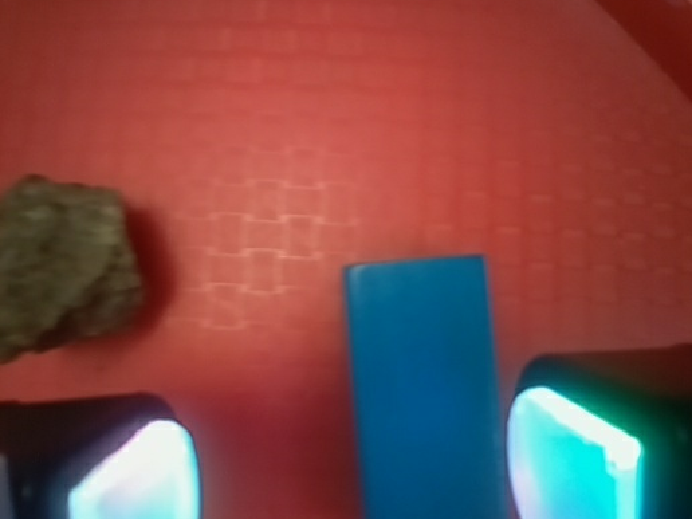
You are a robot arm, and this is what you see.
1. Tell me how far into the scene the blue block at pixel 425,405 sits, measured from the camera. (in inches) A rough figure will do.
3
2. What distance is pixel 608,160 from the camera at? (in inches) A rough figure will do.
4
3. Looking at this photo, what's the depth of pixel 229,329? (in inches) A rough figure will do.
4
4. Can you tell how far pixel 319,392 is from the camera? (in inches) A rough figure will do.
4
